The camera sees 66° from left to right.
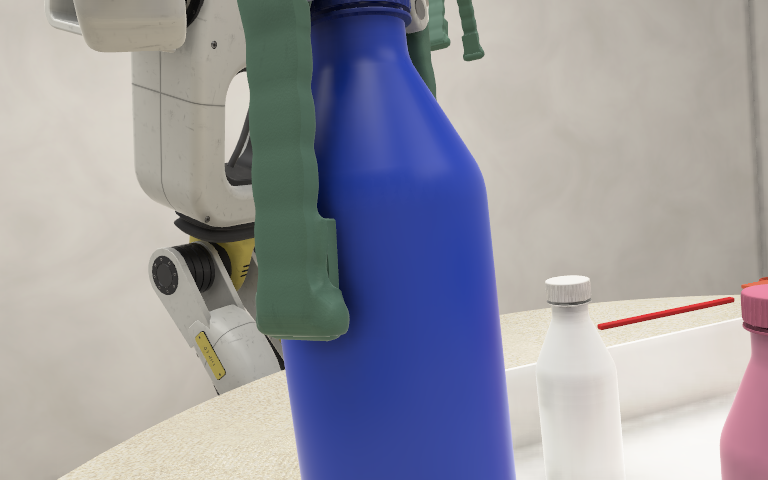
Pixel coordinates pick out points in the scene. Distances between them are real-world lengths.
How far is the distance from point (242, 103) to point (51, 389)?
52.39 inches

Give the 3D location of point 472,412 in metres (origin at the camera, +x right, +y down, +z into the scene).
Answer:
(0.032, 0.063, 0.216)

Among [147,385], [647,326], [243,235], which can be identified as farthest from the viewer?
[147,385]

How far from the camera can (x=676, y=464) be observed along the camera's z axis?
0.505 meters

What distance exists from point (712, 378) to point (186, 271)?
85.8 centimetres

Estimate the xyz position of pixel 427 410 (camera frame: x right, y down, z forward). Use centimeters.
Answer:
(1.5, 6.0, 20.8)

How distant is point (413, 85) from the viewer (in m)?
0.221

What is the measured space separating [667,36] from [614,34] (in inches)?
11.73

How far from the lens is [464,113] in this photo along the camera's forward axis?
261.3cm

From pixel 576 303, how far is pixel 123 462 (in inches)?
20.59

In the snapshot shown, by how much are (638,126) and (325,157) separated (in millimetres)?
2973

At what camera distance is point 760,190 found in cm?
305.6

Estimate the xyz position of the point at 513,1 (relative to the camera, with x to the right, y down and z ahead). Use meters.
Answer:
(0.580, -1.069, 2.635)

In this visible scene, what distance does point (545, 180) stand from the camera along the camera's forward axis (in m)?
2.741

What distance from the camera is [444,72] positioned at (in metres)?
2.575

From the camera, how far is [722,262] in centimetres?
304.1

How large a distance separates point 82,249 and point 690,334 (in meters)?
2.207

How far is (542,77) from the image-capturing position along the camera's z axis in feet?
8.856

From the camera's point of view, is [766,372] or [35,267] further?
[35,267]

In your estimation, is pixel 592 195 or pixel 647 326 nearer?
pixel 647 326

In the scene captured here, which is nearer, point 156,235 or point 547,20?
point 156,235

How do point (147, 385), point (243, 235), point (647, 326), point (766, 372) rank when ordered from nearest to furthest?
point (766, 372) → point (647, 326) → point (243, 235) → point (147, 385)

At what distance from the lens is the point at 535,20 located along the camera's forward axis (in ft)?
8.758
